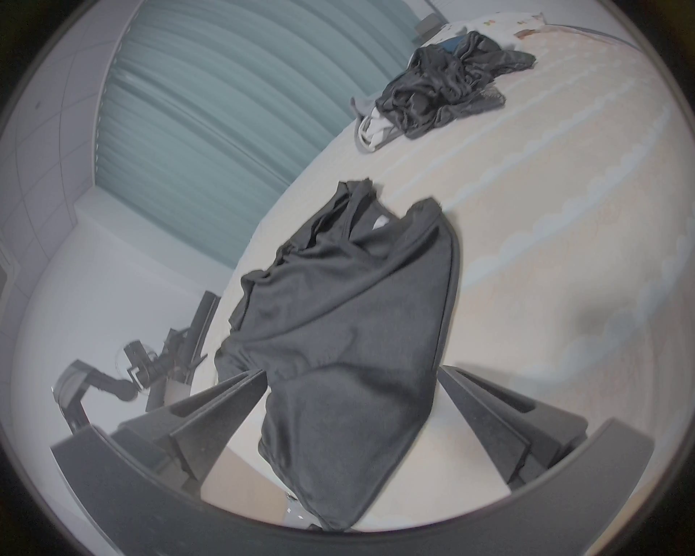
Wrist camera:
In camera coordinates, the spot at (248, 379) has a depth of 78 mm.
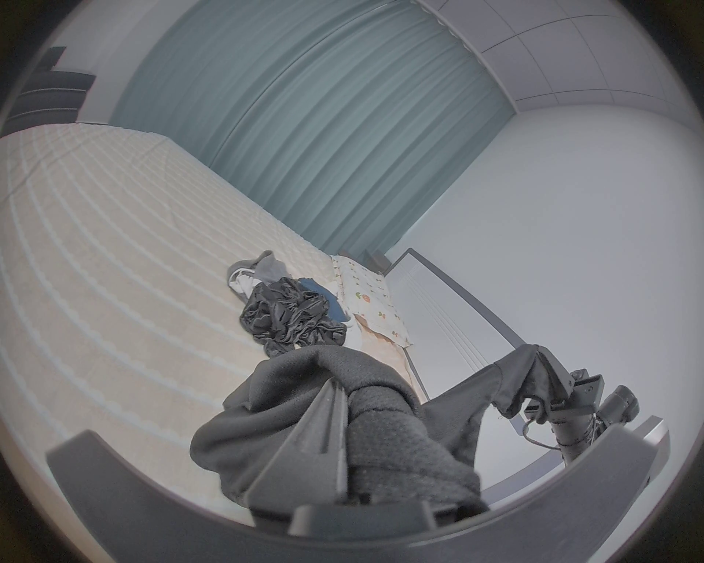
In camera coordinates, the spot at (220, 139) has a depth of 1117 mm.
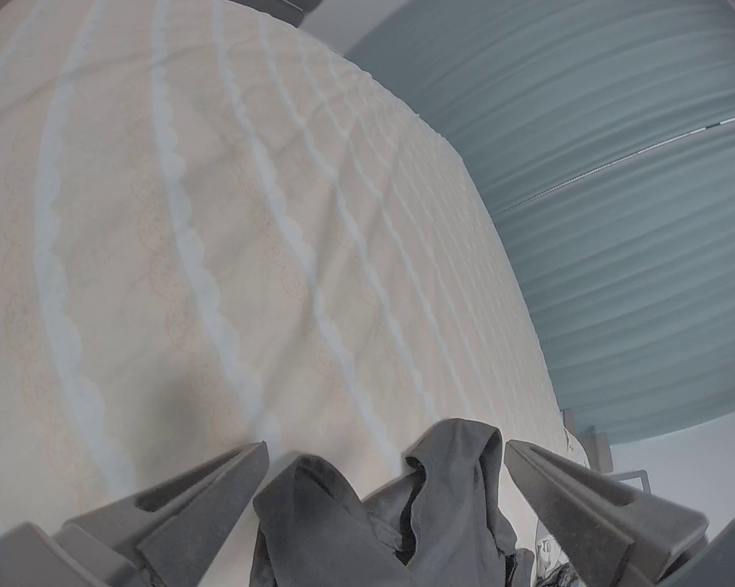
In camera coordinates, the spot at (375, 128) has a depth of 411 mm.
